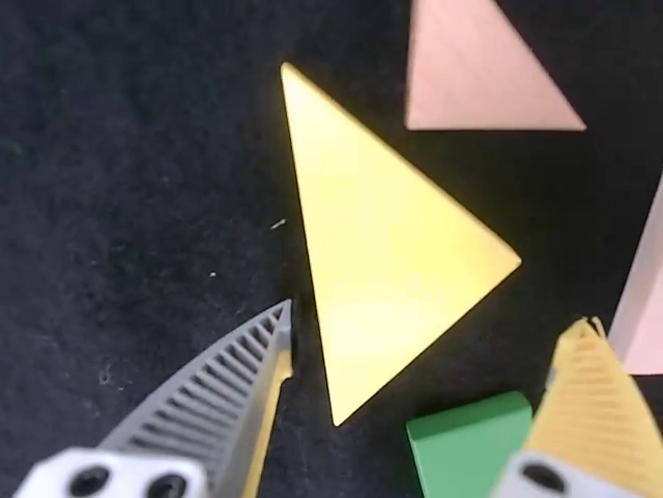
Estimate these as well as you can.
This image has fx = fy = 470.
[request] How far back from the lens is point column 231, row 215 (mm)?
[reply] 104 mm
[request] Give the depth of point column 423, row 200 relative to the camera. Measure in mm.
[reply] 101 mm
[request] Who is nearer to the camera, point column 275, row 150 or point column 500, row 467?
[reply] point column 275, row 150
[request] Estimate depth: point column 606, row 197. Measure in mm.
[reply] 105 mm
